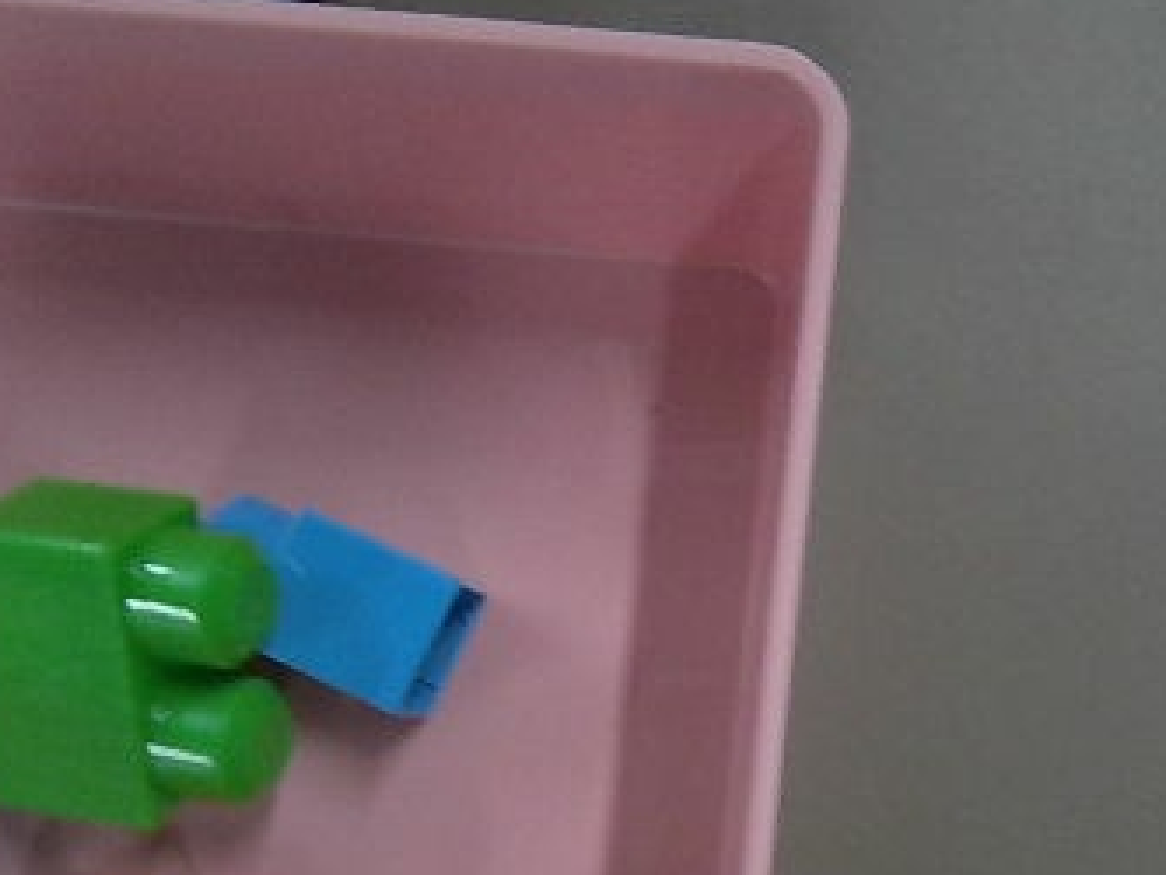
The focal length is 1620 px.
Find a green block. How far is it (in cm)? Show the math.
Position in the image: (106, 617)
Edge pixels: (96, 488), (153, 827)
Size in the image = √((153 - 96)² + (827 - 488)²) = 344 px
Actual size ≈ 7.1 cm
Depth = focal length · actual size / size in the image = 1620 · 7.1 / 344 = 33.4 cm
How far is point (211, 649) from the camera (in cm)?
32.4
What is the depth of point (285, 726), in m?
0.349
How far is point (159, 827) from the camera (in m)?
0.368
